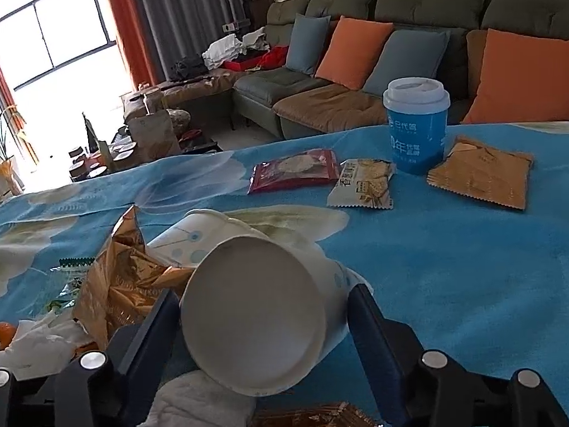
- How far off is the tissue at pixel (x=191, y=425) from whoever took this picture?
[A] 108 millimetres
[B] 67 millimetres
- [A] 108 millimetres
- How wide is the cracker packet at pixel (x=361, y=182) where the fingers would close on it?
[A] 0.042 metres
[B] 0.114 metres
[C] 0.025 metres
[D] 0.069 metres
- [A] 0.042 metres
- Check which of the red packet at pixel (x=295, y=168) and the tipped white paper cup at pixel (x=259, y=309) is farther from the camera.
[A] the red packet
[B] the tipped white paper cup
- [A] the red packet
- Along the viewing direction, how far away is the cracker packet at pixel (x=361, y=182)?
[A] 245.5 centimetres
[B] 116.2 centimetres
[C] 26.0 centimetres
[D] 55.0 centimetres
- [C] 26.0 centimetres
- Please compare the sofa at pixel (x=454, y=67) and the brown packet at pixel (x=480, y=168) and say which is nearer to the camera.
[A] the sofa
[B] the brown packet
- [B] the brown packet
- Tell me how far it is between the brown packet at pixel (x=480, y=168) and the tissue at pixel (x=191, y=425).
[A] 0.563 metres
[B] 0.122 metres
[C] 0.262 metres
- [C] 0.262 metres
